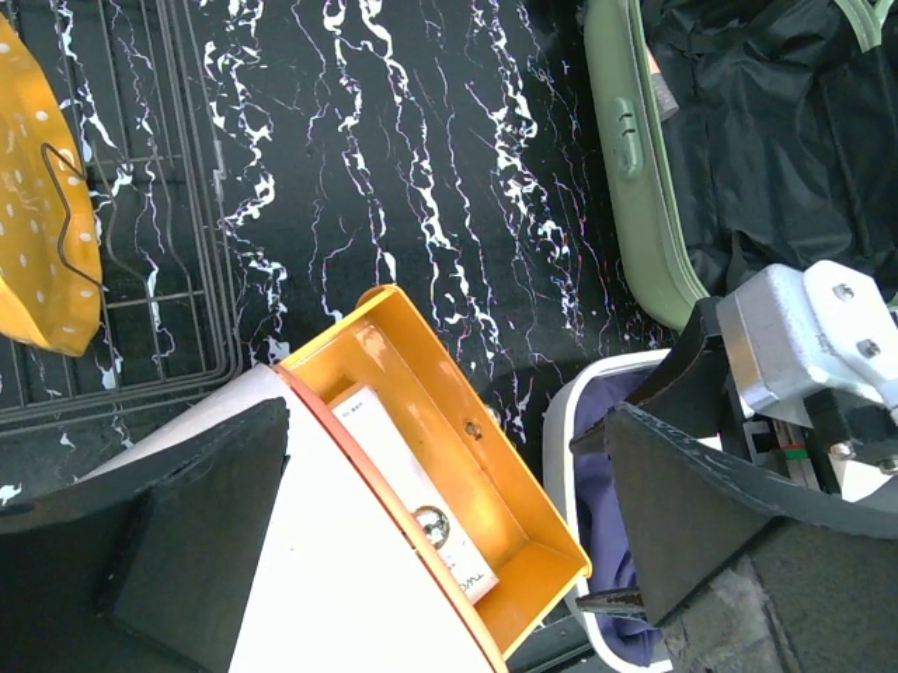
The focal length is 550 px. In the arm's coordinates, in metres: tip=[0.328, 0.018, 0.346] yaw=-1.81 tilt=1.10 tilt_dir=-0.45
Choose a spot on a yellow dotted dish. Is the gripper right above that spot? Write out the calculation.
Yellow dotted dish: pixel (48, 302)
Spot straight below the gripper: (295, 434)
Error right in the picture ≈ -0.164 m
Error up in the picture ≈ 0.077 m
Picture right, in the arm's axes = (cos(yaw), sin(yaw)) = (cos(-1.81), sin(-1.81)) = (-0.237, -0.972)
Picture up, in the arm's axes = (-sin(yaw), cos(yaw)) = (0.972, -0.237)
Move = error right · picture right + error up · picture up = -0.164 · (-0.237, -0.972) + 0.077 · (0.972, -0.237) = (0.114, 0.141) m
Target = tip + move = (0.328, 0.018) + (0.114, 0.141) = (0.442, 0.159) m
Length of the move = √(0.114² + 0.141²) = 0.181 m
Lined up (within 0.02 m)? 0.181 ≥ 0.02, so no
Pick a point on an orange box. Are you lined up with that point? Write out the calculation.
Orange box: pixel (382, 347)
Spot straight below the gripper: (295, 434)
Error right in the picture ≈ 0.044 m
Error up in the picture ≈ 0.060 m
Picture right, in the arm's axes = (cos(yaw), sin(yaw)) = (cos(-1.81), sin(-1.81)) = (-0.237, -0.972)
Picture up, in the arm's axes = (-sin(yaw), cos(yaw)) = (0.972, -0.237)
Move = error right · picture right + error up · picture up = 0.044 · (-0.237, -0.972) + 0.060 · (0.972, -0.237) = (0.048, -0.057) m
Target = tip + move = (0.328, 0.018) + (0.048, -0.057) = (0.376, -0.039) m
Length of the move = √(0.048² + (-0.057)²) = 0.075 m
Lined up (within 0.02 m)? 0.075 ≥ 0.02, so no
